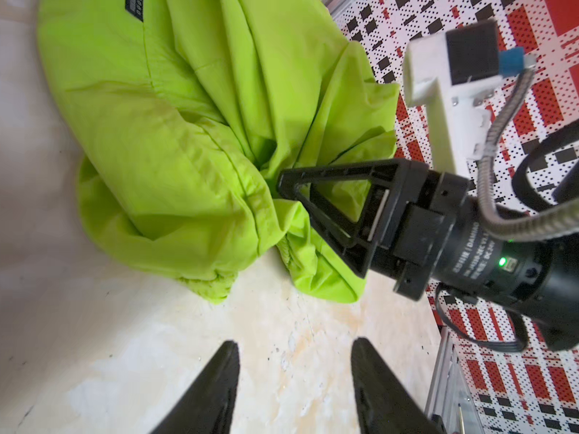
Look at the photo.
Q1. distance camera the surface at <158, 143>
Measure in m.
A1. 0.116

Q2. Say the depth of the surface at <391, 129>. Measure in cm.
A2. 20.1

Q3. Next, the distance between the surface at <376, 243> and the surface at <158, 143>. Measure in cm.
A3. 11.8

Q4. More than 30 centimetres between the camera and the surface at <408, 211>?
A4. No.

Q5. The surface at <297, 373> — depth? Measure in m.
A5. 0.221

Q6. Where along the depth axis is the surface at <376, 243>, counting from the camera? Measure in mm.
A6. 127

